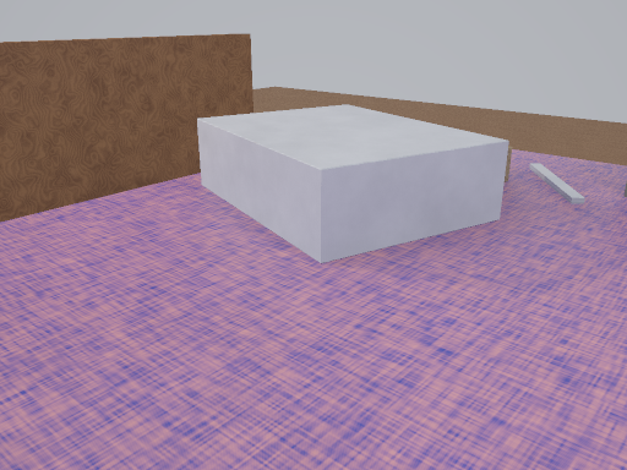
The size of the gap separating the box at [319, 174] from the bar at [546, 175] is 10.2 centimetres.
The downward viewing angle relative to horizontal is 21°.
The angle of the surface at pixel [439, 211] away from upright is 0°.
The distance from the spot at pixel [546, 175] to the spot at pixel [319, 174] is 36.2 centimetres.
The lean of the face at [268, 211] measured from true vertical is 0°.
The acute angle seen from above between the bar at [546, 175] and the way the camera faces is 3°.
